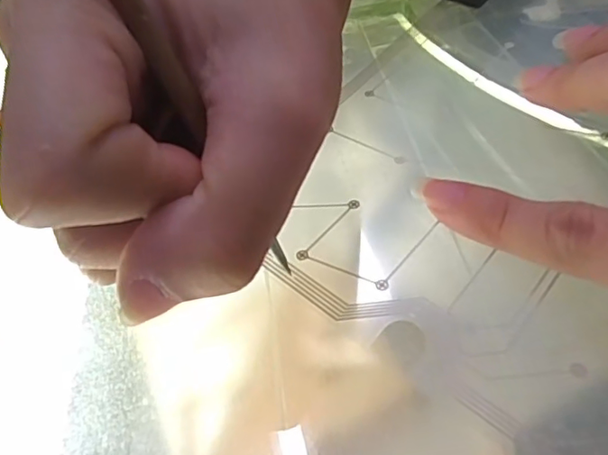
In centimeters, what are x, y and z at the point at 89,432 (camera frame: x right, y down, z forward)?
(-4.3, 4.0, 11.4)

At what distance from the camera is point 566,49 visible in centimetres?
15.0

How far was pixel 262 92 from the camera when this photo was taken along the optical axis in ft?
0.306

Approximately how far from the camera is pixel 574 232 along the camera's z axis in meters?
0.103

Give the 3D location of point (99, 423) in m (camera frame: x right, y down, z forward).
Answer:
(-0.041, 0.038, 0.115)

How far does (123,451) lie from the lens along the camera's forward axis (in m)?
0.111

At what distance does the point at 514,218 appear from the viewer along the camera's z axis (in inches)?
4.40

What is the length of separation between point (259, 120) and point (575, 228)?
0.062 metres

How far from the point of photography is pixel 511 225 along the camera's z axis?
0.369 feet

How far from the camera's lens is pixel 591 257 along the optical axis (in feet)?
0.328

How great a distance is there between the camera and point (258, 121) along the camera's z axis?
0.092m

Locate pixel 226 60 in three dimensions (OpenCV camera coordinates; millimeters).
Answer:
(-14, -30, 94)

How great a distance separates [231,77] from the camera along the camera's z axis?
9.3 centimetres
